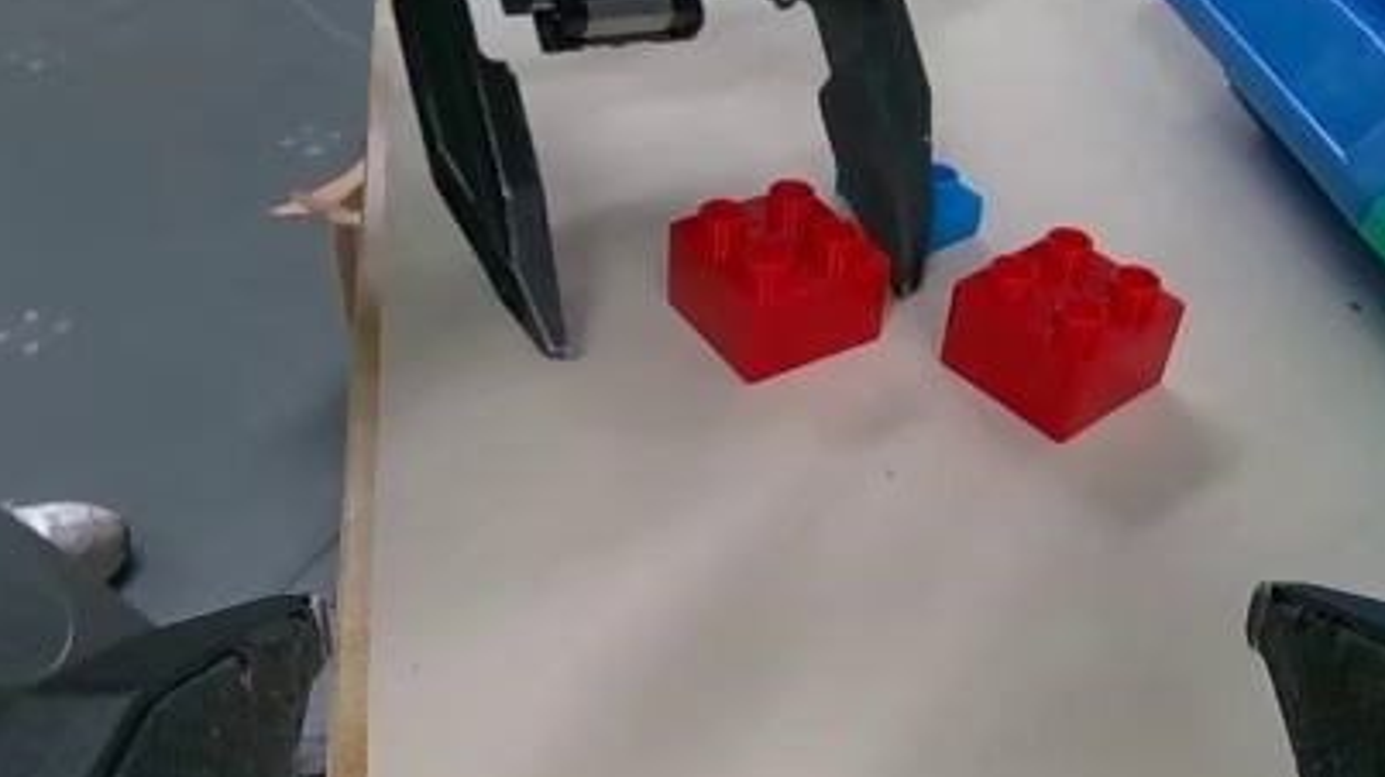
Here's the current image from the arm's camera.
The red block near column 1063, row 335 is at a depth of 23.6 cm.
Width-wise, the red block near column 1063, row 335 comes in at 3.8 cm.
